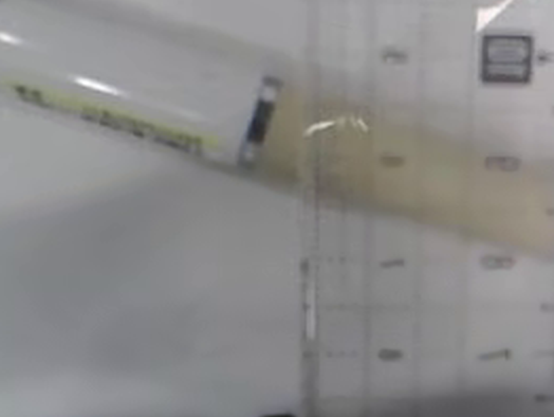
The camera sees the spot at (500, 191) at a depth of 11.2 centimetres.
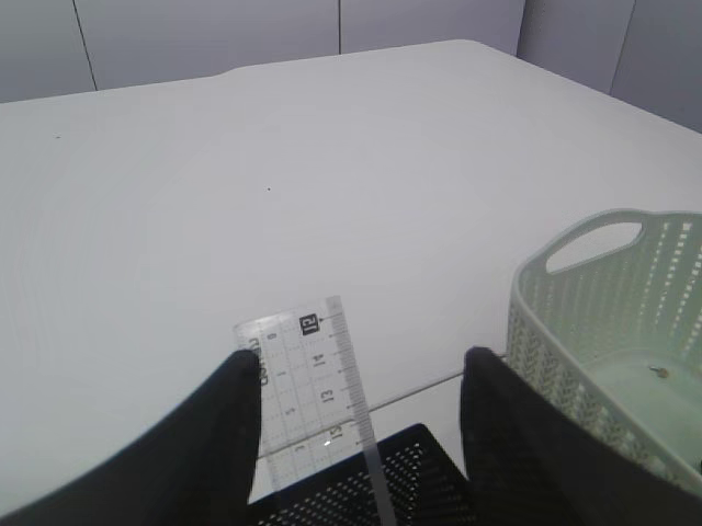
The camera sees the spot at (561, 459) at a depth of 7.6 centimetres.
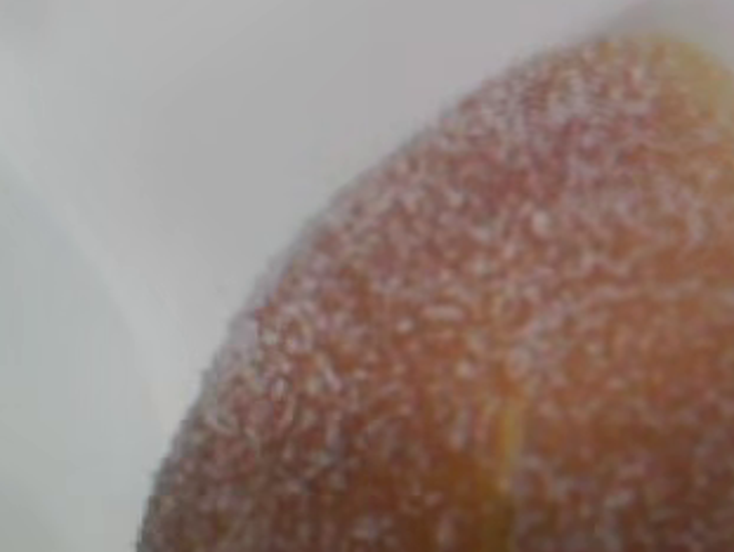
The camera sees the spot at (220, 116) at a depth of 15.2 centimetres.
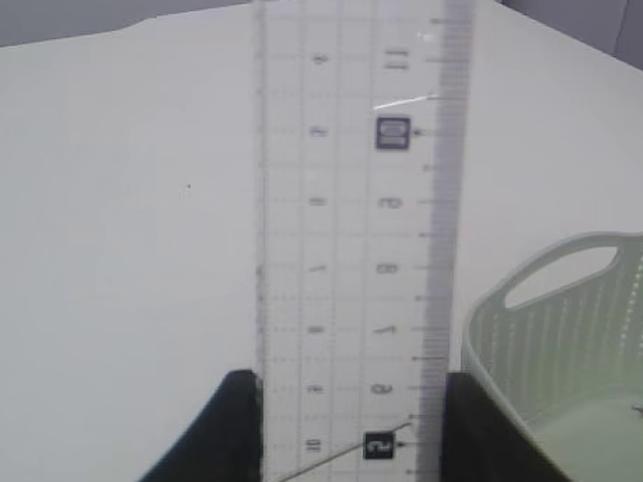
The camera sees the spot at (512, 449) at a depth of 9.0 centimetres.
